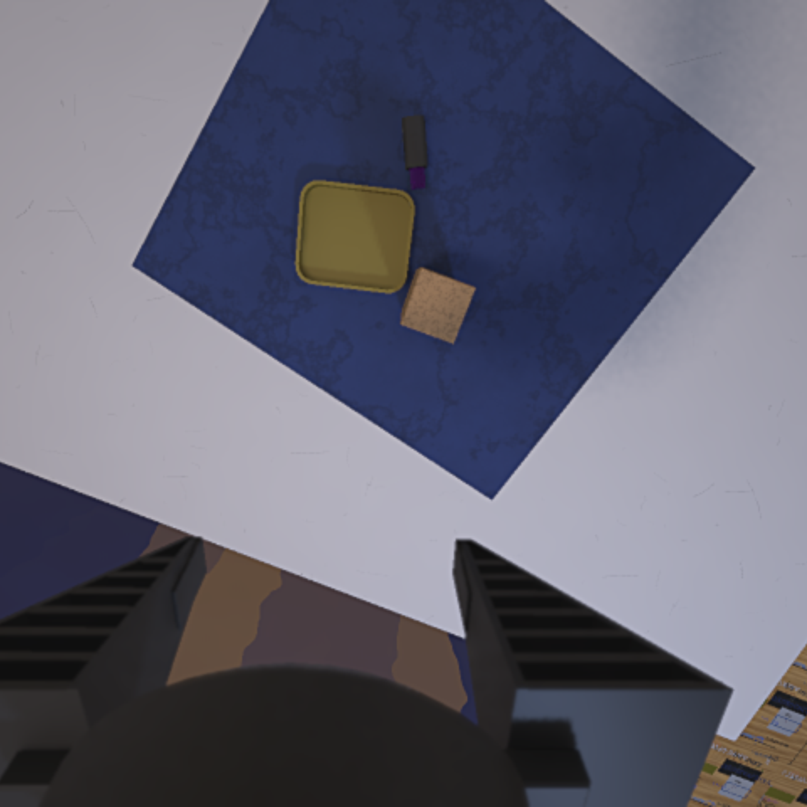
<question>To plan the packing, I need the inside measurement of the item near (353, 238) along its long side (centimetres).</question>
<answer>8.6 centimeters</answer>
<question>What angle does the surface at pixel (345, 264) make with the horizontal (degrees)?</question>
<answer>0°</answer>
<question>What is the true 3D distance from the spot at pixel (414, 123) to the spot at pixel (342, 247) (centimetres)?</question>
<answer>10.8 centimeters</answer>
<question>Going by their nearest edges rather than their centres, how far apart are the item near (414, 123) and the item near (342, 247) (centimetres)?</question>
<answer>0.5 centimeters</answer>
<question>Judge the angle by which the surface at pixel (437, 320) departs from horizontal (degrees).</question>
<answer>0°</answer>
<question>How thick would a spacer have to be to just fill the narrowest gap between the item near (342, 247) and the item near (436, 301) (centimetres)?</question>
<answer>0.6 centimeters</answer>
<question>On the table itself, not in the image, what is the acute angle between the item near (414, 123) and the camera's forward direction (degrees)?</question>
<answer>6°</answer>
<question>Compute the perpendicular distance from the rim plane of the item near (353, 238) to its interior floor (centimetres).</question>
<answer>1.1 centimeters</answer>
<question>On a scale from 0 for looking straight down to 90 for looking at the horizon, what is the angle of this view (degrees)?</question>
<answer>14°</answer>
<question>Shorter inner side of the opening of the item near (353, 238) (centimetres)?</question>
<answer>7.4 centimeters</answer>
